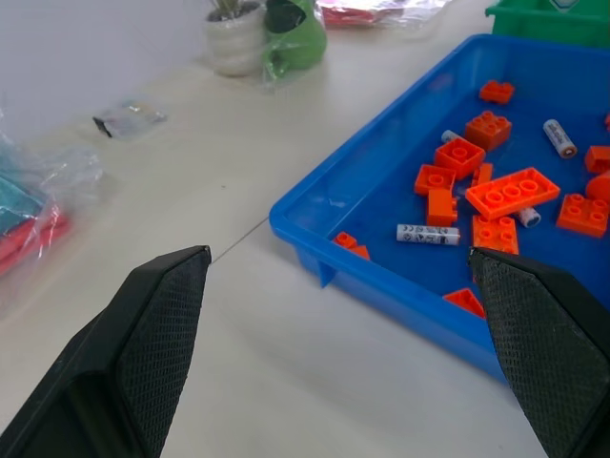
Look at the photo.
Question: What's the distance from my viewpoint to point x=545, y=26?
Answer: Around 15.2 in.

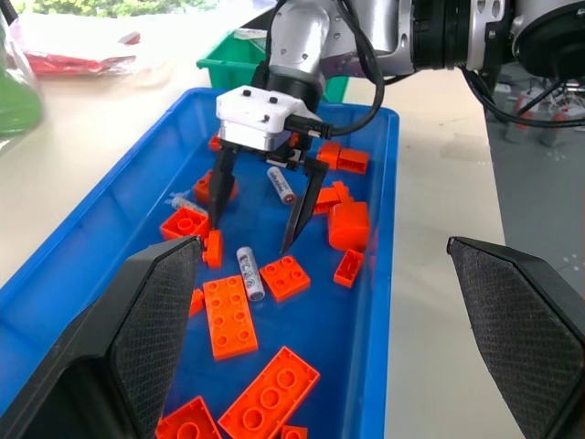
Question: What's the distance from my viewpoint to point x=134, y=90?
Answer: Around 20.2 in.

